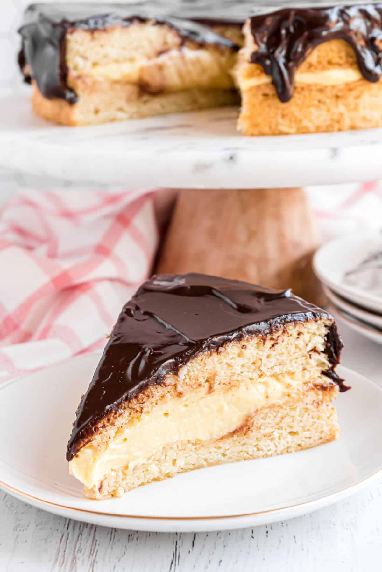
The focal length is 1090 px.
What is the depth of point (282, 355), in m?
0.416
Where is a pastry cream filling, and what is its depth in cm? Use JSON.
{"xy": [184, 423], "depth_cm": 40.6}
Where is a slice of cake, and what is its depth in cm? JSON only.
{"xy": [204, 384], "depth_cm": 40.6}
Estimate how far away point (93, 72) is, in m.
0.553
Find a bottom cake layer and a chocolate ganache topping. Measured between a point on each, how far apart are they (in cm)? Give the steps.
Bottom cake layer: pixel (236, 443), depth ≈ 41.4 cm
Chocolate ganache topping: pixel (183, 336), depth ≈ 40.5 cm
Difference in the image plane ≈ 4.6 cm
Depth difference = 41.4 - 40.5 = 0.9 cm
Total distance = √(difference in the image plane² + depth difference²) = √(4.6² + 0.9²) = 4.7 cm
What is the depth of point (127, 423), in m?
0.391
